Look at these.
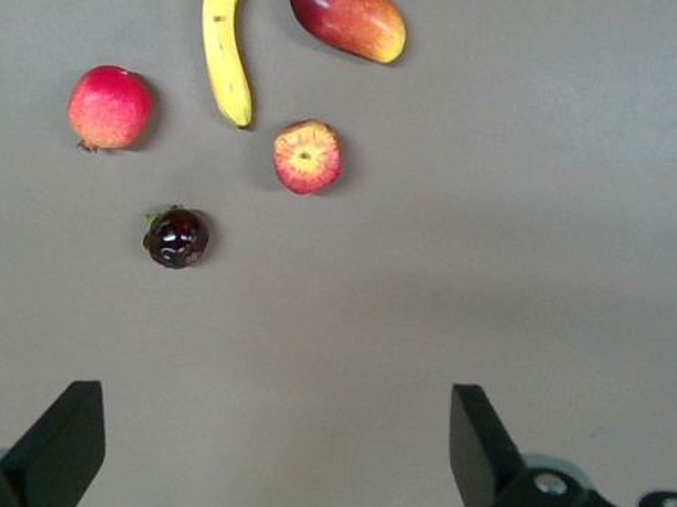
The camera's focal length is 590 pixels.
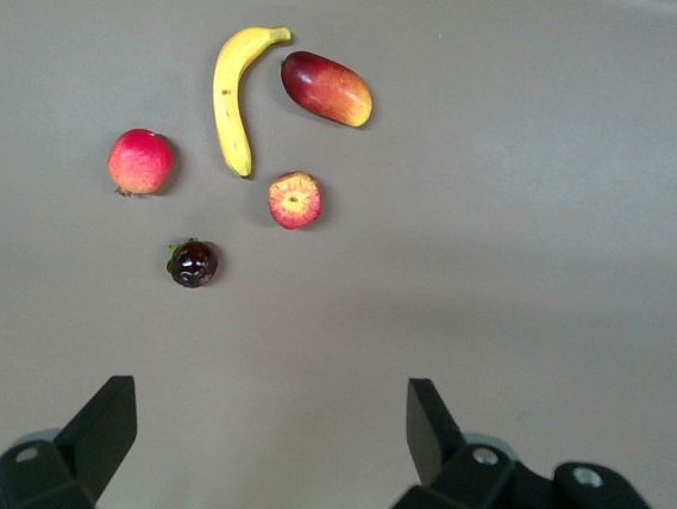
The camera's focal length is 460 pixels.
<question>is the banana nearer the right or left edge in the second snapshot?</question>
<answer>left</answer>
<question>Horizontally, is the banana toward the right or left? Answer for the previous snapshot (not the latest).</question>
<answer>left</answer>
